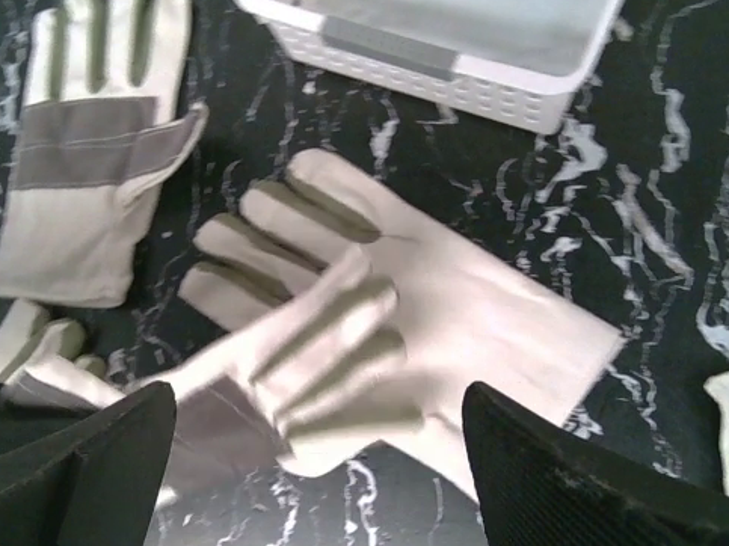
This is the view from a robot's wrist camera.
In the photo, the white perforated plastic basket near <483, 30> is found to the right of the gripper.
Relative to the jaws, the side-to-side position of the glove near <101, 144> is 17.1 cm left.
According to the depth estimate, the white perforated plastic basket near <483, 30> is 38.8 cm from the camera.
